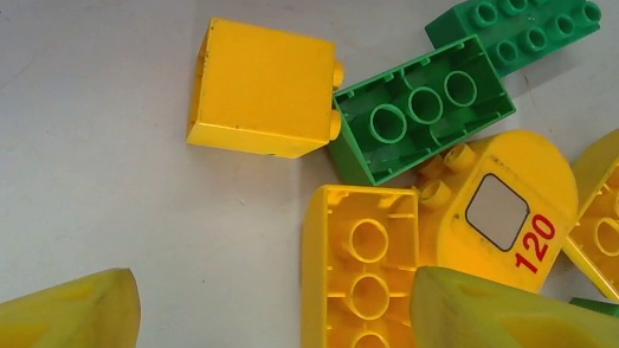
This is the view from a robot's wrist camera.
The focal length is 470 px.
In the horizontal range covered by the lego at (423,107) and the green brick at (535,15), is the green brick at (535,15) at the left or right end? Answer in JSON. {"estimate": "right"}
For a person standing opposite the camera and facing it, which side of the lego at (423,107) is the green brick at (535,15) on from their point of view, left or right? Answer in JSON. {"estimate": "left"}
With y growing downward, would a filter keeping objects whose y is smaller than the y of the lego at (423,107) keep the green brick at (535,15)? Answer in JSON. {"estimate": "yes"}
